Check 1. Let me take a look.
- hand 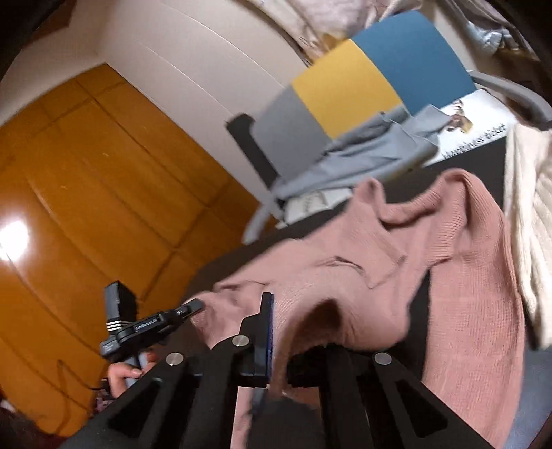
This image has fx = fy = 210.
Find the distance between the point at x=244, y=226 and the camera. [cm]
162.3

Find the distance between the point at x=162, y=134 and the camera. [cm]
128.5

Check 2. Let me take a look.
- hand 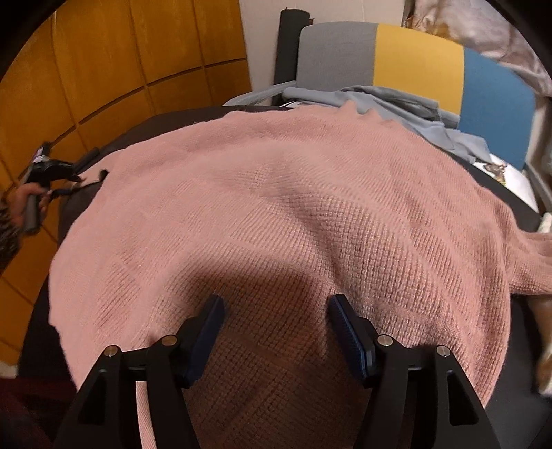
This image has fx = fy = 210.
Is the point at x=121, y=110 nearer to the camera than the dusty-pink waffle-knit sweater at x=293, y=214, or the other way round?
dusty-pink waffle-knit sweater at x=293, y=214

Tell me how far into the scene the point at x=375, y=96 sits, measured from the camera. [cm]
58.4

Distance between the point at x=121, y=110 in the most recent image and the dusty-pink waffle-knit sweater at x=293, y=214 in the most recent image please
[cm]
106.2

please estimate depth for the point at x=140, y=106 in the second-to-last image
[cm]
116.7

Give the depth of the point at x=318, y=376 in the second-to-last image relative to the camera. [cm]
6.3

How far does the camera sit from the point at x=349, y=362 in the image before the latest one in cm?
6.2

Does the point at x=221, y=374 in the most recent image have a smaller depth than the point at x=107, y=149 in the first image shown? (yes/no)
yes

